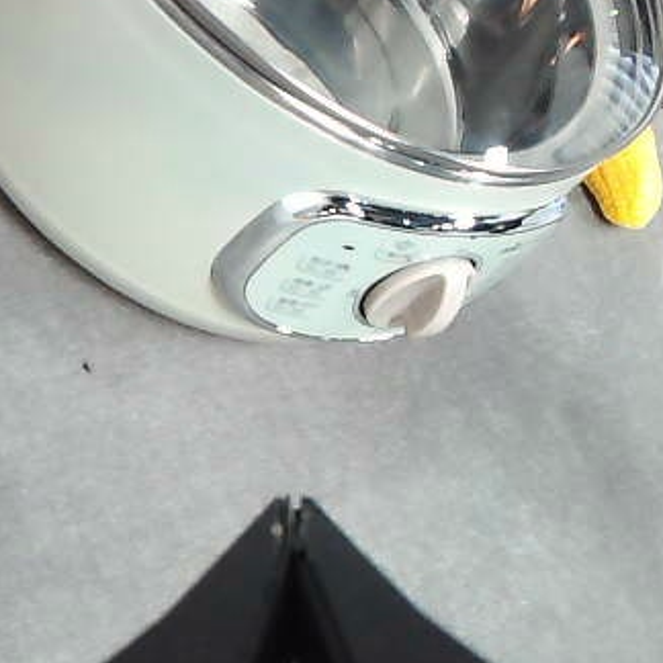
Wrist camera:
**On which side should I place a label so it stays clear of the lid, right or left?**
Left

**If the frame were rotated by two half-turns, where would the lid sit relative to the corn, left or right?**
Left

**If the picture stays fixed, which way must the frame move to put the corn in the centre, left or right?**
Right

